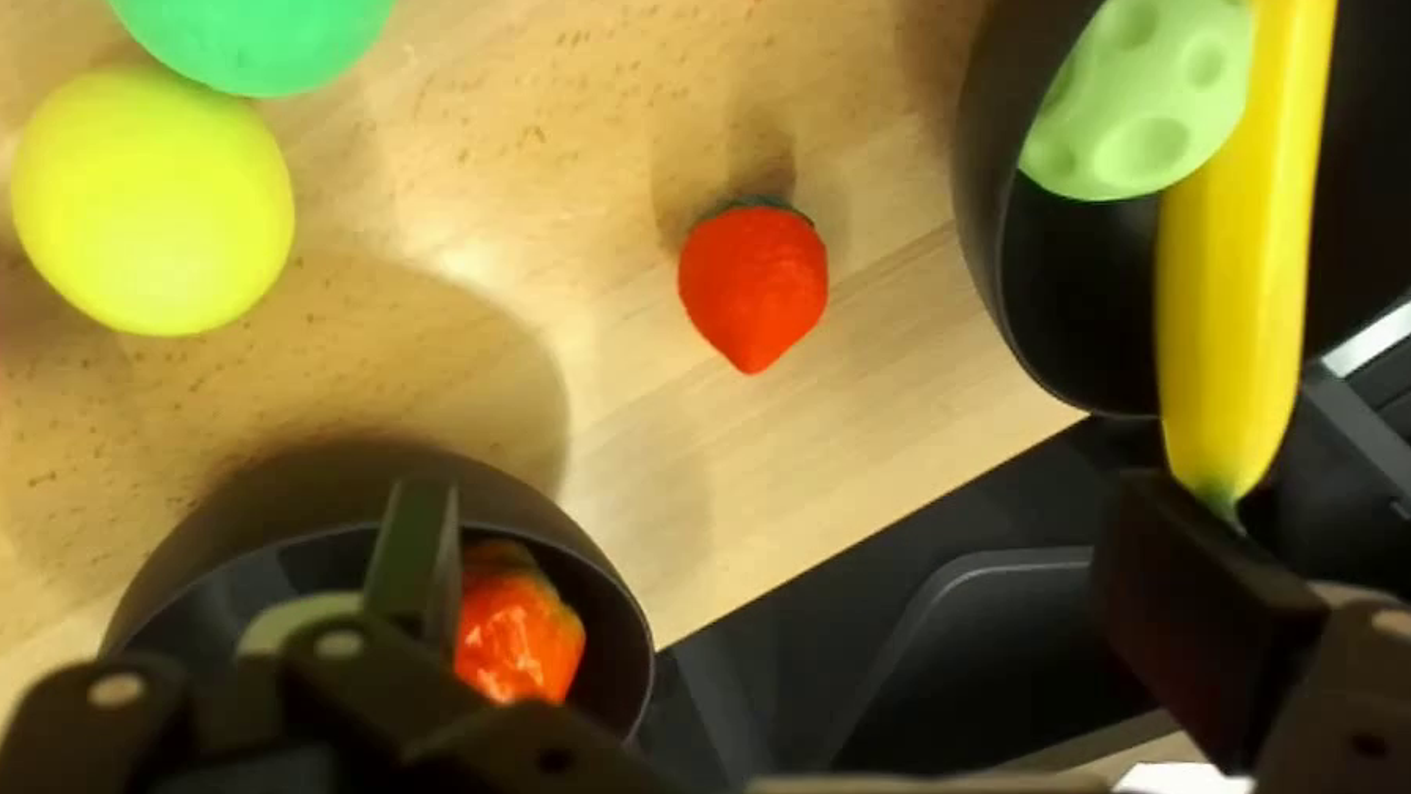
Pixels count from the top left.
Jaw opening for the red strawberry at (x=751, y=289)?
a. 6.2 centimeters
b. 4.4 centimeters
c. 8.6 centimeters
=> b
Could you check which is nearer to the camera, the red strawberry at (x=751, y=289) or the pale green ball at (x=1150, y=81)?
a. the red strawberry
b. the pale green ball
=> b
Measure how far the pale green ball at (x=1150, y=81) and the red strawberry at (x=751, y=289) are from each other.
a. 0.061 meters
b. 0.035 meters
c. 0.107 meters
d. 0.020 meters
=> c
